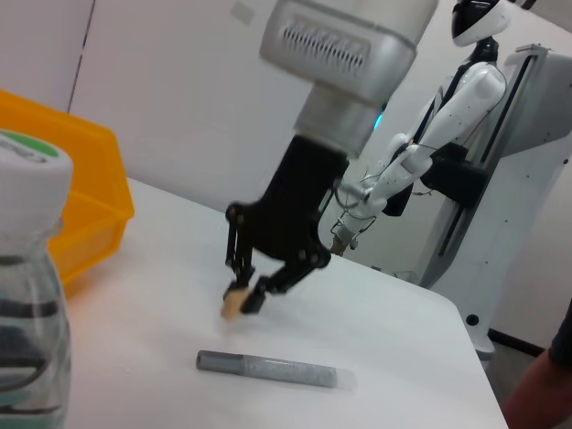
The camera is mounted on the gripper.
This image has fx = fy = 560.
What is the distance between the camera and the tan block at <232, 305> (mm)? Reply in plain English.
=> Seen from the camera, the tan block at <232, 305> lies at a depth of 474 millimeters.
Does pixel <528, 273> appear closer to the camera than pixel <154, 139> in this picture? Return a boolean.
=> False
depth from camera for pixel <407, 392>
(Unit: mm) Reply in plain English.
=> In this image, the depth of pixel <407, 392> is roughly 467 millimeters.
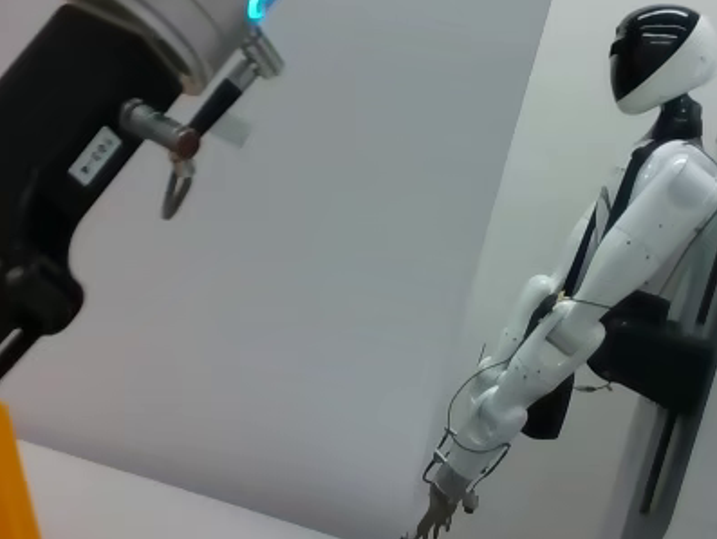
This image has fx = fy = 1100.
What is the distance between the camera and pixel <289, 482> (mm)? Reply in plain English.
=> Seen from the camera, pixel <289, 482> lies at a depth of 832 millimeters.
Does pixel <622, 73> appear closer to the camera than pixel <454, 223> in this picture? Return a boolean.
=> False
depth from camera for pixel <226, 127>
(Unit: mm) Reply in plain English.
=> In this image, the depth of pixel <226, 127> is roughly 802 millimeters.
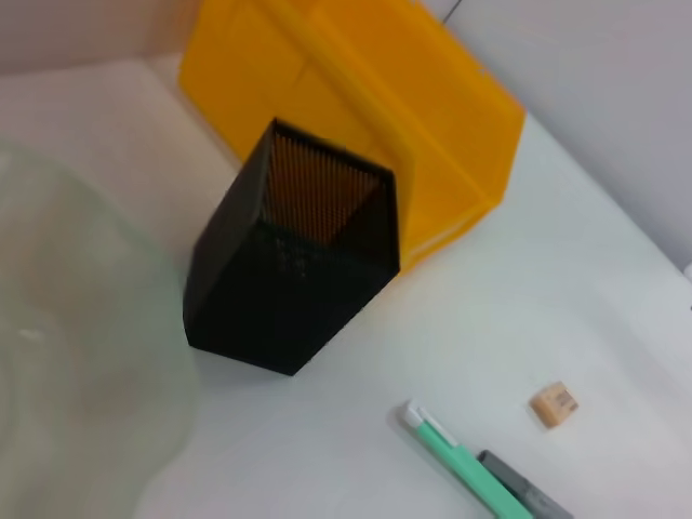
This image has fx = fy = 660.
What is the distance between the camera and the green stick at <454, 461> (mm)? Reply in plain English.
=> Seen from the camera, the green stick at <454, 461> lies at a depth of 396 millimeters.
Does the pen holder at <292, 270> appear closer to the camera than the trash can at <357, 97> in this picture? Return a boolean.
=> True
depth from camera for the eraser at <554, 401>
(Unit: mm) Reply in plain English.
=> In this image, the depth of the eraser at <554, 401> is roughly 477 millimeters.
